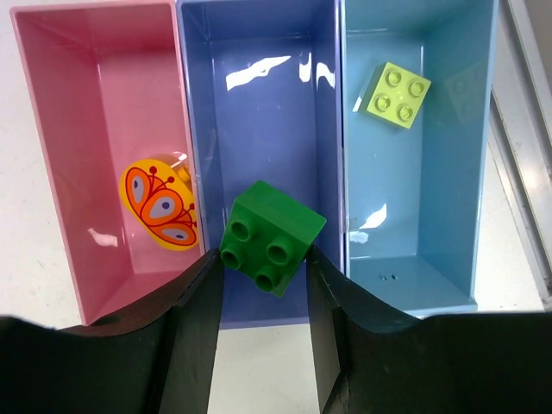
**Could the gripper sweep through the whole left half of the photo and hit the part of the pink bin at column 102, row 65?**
Yes.

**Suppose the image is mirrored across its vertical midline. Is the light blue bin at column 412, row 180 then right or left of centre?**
Left.

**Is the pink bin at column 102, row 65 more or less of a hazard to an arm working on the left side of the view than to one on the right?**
More.

